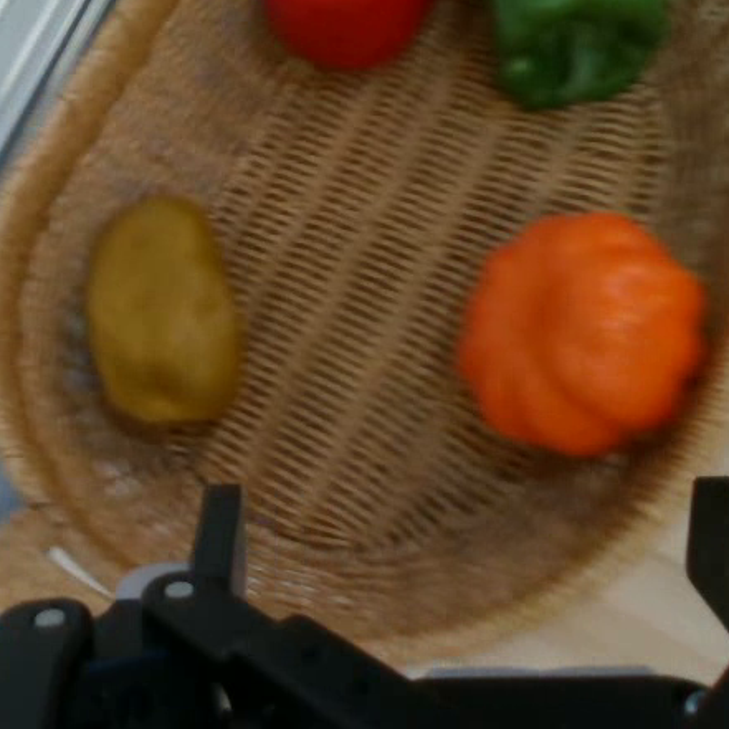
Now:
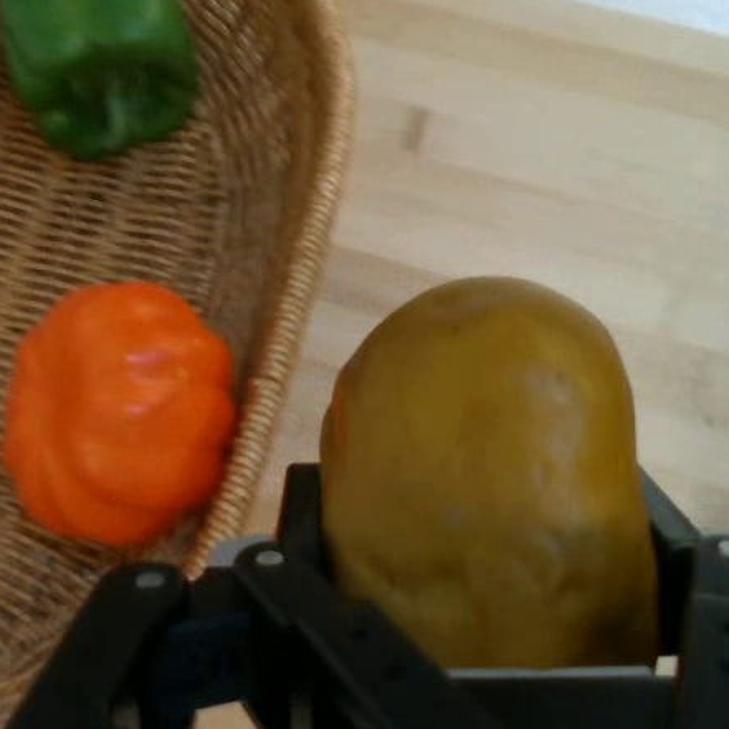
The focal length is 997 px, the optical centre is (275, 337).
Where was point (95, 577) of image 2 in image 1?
[517, 486]
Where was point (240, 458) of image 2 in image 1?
[718, 386]
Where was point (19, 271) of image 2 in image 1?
[459, 205]
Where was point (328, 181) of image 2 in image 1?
out of view
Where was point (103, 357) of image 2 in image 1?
[590, 277]
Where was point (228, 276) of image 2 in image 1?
[664, 231]
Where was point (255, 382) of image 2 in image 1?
out of view
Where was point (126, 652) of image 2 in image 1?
on the gripper
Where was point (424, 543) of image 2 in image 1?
out of view
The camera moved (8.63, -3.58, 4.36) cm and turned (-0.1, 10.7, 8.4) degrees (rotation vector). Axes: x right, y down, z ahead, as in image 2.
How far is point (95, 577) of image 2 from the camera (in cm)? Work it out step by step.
Same point in image 1: (517, 486)
Lens distortion: small
Without the rotation = (517, 486) rotated by (0.1, -10.7, -8.4) degrees = (345, 457)
Shift in x = 345 − 95 = 250 px
Pixels from centre = 345 − 275 = 70 px
Depth = (focal length × move right − pixels from centre × move ahead) / shift = (997 × 8.63 − 70 × 4.36) / 250 = (8604.11 − 305.2) / 250 = 8298.91 / 250 = 33.2 cm
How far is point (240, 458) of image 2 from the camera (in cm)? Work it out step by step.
Same point in image 1: (718, 386)
Lens distortion: small
Without the rotation = (718, 386) rotated by (0.1, -10.7, -8.4) degrees = (513, 333)
Shift in x = 513 − 240 = 273 px
Pixels from centre = 513 − 275 = 238 px
Depth = (focal length × move right − pixels from centre × move ahead) / shift = (997 × 8.63 − 238 × 4.36) / 273 = (8604.11 − 1037.68) / 273 = 7566.43 / 273 = 27.7 cm
